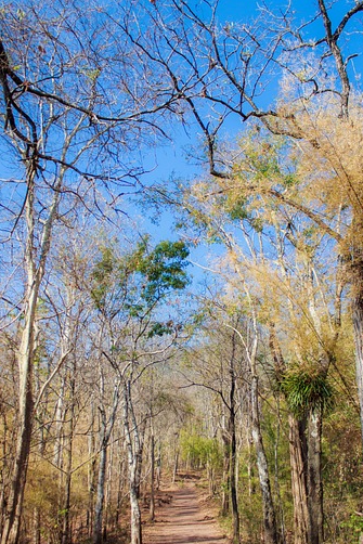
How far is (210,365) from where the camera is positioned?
18.7 m

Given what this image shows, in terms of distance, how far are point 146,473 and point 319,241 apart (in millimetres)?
24572

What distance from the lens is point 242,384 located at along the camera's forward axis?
66.8 feet

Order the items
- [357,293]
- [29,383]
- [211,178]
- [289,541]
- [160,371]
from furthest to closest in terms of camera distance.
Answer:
1. [160,371]
2. [289,541]
3. [211,178]
4. [29,383]
5. [357,293]

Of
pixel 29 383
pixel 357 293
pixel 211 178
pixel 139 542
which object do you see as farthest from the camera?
pixel 139 542

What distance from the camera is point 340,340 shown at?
33.7ft

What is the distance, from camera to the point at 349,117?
770 centimetres

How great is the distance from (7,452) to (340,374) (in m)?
8.29

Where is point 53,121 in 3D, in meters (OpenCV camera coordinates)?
(-1.04, -1.21, 3.98)

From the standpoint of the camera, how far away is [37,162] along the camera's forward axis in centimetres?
322

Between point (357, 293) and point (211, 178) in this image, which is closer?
point (357, 293)

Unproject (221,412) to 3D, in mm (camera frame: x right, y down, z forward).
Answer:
(2160, 7560, 25443)

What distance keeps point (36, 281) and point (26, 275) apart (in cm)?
86

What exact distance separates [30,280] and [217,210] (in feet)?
17.4

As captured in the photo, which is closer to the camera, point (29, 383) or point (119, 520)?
point (29, 383)

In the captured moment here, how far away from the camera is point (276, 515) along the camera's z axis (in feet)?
56.5

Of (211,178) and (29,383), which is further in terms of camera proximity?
(211,178)

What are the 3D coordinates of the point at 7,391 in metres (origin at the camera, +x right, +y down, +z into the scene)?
(-4.38, 3.01, 11.89)

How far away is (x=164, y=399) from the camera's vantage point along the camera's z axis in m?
22.9

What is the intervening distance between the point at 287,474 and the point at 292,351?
1016 cm

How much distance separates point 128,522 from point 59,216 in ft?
79.9

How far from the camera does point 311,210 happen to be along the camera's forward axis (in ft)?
26.1

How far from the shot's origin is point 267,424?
19586mm
